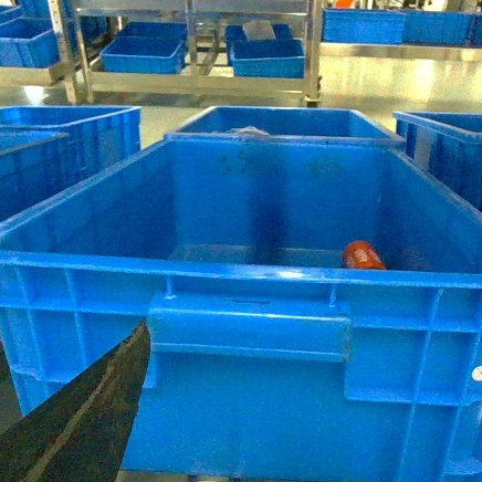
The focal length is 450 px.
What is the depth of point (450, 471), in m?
0.27
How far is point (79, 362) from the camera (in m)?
0.25
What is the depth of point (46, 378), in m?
0.25
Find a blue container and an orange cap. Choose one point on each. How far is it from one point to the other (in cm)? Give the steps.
Blue container: pixel (276, 338), depth ≈ 22.8 cm
Orange cap: pixel (359, 254), depth ≈ 54.9 cm
Difference across the image ≈ 11.2 cm
Depth difference = 54.9 - 22.8 = 32.1 cm
Distance = sqrt(difference across the image^2 + depth difference^2) = sqrt(11.2^2 + 32.1^2) = 34.0 cm
